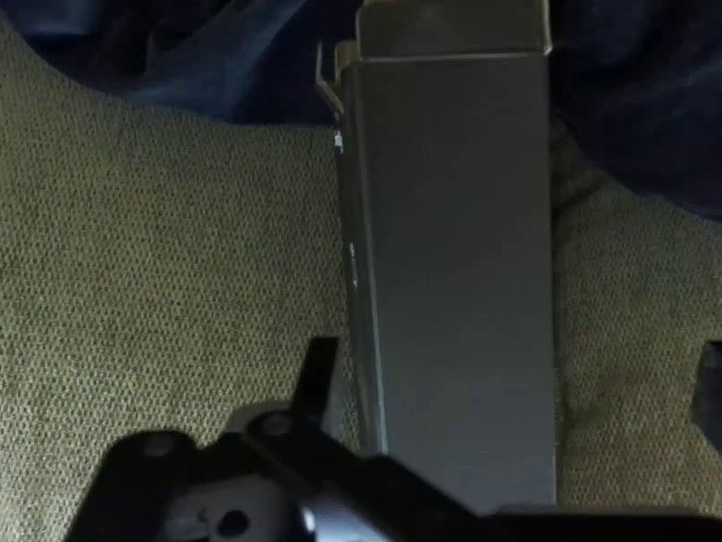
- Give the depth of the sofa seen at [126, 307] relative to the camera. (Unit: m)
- 0.320 metres
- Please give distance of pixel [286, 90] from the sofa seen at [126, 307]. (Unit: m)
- 0.128 metres
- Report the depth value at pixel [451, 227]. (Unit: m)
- 0.227 metres
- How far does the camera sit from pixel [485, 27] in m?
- 0.211 metres
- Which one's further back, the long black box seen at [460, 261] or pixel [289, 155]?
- Pixel [289, 155]
